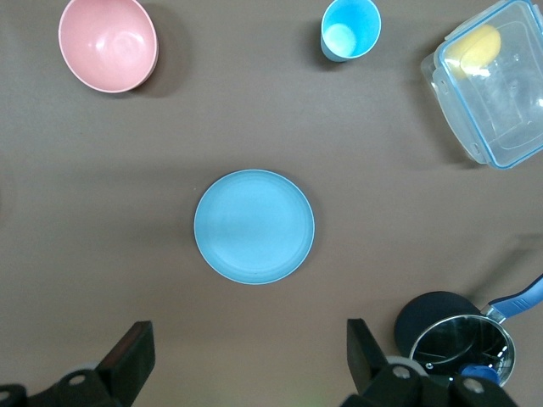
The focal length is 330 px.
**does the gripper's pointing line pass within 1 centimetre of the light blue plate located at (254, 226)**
No

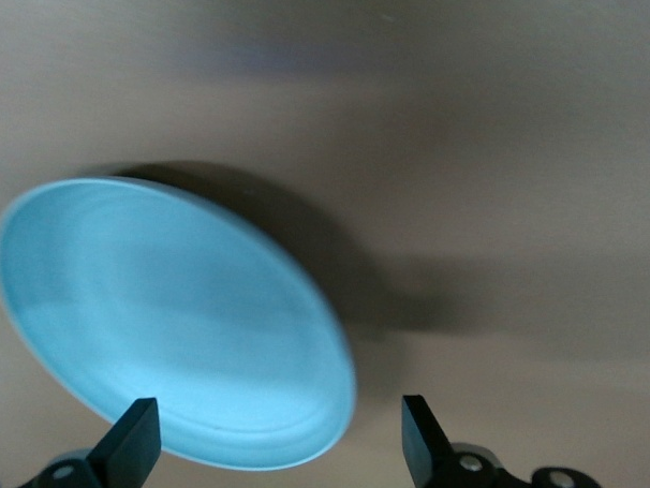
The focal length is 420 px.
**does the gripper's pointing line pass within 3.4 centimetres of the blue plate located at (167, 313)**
No

